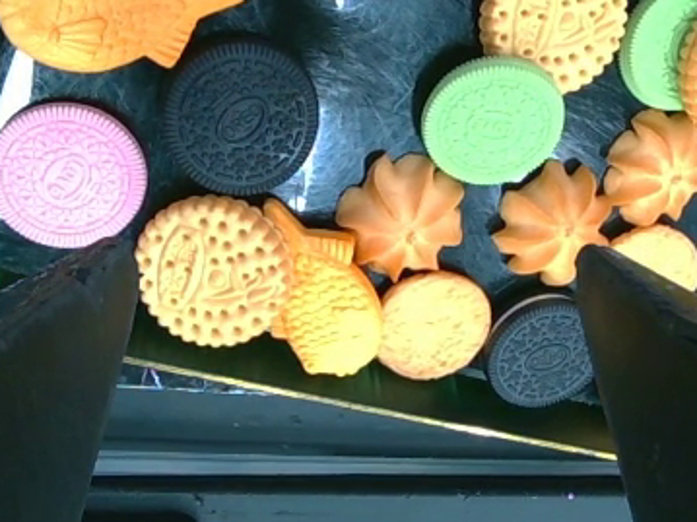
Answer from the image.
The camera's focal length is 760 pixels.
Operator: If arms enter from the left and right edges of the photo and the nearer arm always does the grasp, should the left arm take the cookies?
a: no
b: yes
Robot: a
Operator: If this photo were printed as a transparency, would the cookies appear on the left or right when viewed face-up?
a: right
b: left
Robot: a
